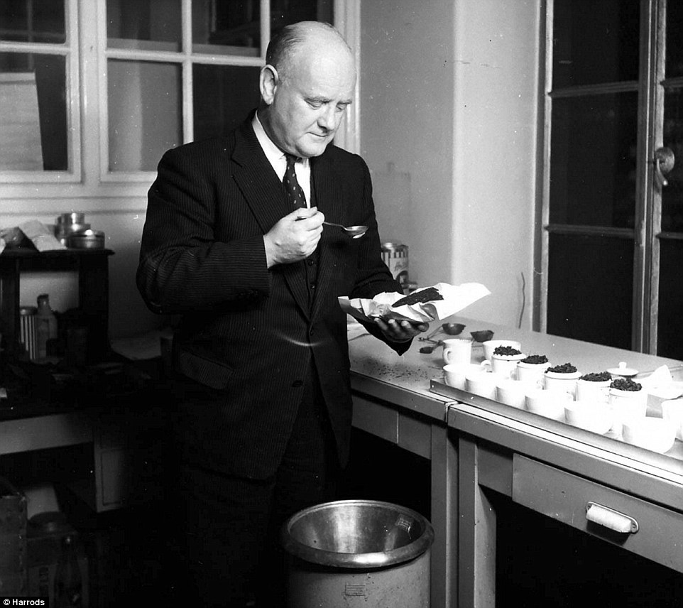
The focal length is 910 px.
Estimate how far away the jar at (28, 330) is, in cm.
346.3
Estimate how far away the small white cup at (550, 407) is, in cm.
206.2
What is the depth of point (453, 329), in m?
3.170
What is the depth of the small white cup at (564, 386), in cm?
216.6
